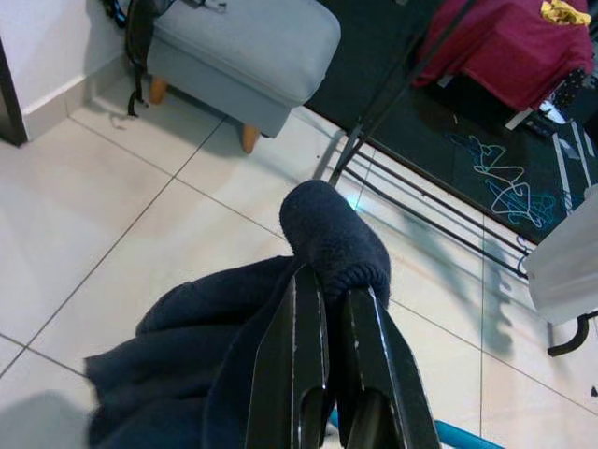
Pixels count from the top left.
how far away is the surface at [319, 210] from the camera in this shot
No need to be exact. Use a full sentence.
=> The camera sees the surface at [319, 210] at a depth of 11 centimetres.
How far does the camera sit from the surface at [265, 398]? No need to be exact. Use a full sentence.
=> The distance between the camera and the surface at [265, 398] comes out to 7 centimetres.
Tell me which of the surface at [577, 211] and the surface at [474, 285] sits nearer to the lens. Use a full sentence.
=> Of the surface at [577, 211] and the surface at [474, 285], the one in front from the camera's view is the surface at [577, 211].
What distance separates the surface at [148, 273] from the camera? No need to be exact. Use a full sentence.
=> The photo places the surface at [148, 273] at a depth of 90 centimetres.
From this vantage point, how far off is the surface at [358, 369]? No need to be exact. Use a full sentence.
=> The distance from the camera to the surface at [358, 369] is 7 centimetres.
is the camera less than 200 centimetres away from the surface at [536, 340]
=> Yes.
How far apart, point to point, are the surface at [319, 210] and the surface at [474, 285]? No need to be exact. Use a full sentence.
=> In the real scene, the surface at [319, 210] and the surface at [474, 285] are separated by 138 centimetres, point to point.
